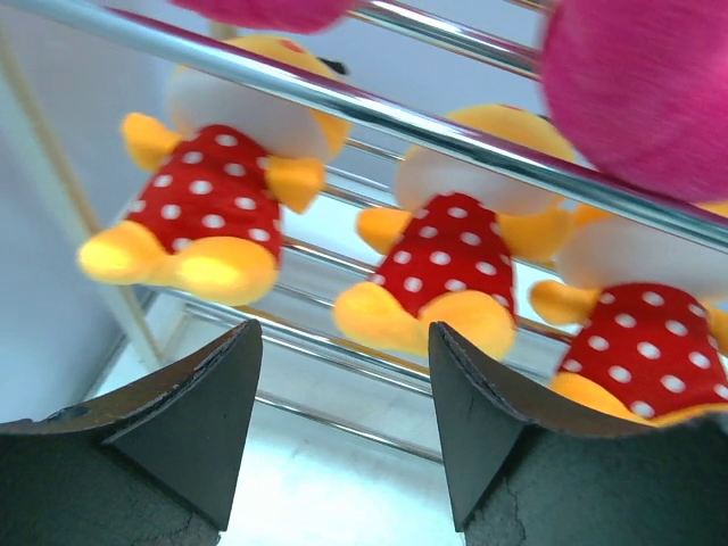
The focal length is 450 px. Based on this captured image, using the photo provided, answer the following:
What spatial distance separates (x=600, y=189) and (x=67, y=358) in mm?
423

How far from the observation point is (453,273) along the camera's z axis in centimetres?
23.0

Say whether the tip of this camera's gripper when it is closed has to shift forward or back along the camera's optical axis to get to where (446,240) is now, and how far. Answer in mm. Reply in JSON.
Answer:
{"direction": "forward", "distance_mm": 92}

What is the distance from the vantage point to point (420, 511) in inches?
15.68

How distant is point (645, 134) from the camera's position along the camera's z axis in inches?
4.24

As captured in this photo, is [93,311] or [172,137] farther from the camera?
[93,311]

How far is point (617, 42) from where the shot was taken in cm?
9.5

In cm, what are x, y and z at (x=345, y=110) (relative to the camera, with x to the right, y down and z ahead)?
(-0.5, -4.9, 13.0)

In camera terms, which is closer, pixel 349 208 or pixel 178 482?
pixel 178 482

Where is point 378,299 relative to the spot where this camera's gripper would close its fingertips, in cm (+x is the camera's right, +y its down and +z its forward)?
(1.4, -0.6, 8.9)

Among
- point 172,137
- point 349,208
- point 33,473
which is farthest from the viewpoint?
point 349,208

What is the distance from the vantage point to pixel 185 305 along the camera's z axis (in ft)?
1.412

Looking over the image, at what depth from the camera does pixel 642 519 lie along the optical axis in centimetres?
4.2

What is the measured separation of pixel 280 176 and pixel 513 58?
132 millimetres

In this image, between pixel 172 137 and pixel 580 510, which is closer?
pixel 580 510

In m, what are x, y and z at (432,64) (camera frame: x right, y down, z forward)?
(0.069, -0.206, 0.428)

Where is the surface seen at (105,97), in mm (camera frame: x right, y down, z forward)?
(-182, -128, 314)

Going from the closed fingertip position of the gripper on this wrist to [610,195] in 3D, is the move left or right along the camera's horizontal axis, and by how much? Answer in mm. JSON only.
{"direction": "right", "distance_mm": 76}

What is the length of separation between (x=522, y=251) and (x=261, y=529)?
12.08 inches

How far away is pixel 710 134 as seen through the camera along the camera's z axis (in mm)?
105

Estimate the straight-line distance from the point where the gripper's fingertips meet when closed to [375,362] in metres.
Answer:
0.121

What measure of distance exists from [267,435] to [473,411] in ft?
1.171

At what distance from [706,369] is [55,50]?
40.2 cm

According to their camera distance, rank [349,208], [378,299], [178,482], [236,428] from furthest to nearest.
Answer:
[349,208] > [378,299] > [236,428] > [178,482]

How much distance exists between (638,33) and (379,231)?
0.199 m

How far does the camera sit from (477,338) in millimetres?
204

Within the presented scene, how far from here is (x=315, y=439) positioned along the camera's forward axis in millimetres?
415
